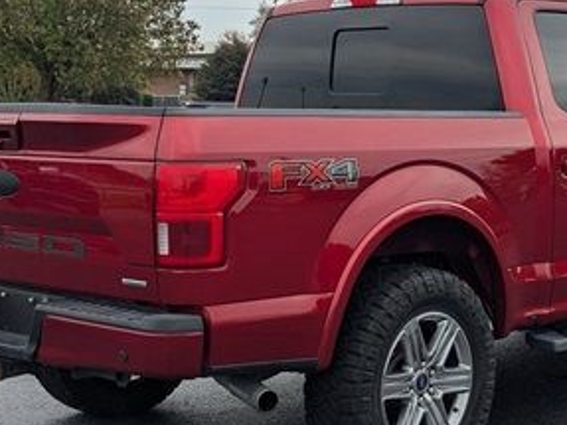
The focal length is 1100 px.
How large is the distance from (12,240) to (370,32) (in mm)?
2021

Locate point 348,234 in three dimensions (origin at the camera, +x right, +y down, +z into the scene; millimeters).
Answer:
(231, 77, 3895)

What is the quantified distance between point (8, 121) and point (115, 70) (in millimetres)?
24500

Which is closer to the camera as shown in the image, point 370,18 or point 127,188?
point 127,188

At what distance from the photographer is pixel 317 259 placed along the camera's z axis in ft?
12.5

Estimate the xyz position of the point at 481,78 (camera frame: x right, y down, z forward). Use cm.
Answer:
(86, -59, 477)

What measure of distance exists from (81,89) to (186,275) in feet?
84.4

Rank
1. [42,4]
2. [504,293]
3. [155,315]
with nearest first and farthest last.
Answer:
[155,315] < [504,293] < [42,4]

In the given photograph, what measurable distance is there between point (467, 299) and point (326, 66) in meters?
1.61

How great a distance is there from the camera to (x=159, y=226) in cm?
355

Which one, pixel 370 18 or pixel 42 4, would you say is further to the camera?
pixel 42 4

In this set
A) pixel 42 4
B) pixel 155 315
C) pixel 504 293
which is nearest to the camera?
pixel 155 315

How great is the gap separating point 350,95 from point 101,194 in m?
1.85

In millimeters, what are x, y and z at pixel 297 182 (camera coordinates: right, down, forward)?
(48, -100, 3741)

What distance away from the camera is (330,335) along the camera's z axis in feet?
12.7

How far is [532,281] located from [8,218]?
7.01ft

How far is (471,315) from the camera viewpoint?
14.1ft

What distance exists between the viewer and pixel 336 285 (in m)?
3.88

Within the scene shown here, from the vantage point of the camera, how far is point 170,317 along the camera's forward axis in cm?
357

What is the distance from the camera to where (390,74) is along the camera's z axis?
5.09m

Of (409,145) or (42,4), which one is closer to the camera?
(409,145)

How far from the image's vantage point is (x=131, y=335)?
3563mm

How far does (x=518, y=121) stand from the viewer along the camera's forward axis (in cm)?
455
